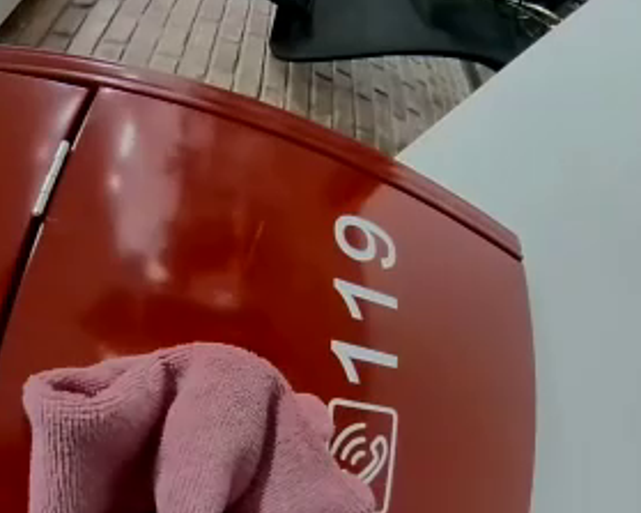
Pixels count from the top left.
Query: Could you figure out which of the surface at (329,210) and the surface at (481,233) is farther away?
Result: The surface at (481,233).
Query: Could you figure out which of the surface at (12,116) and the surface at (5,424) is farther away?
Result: The surface at (12,116).
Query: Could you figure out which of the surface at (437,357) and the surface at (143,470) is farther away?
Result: The surface at (437,357).
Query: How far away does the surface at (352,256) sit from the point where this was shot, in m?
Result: Approx. 0.17 meters.
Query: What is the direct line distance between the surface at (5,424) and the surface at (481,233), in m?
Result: Approx. 0.27 meters.
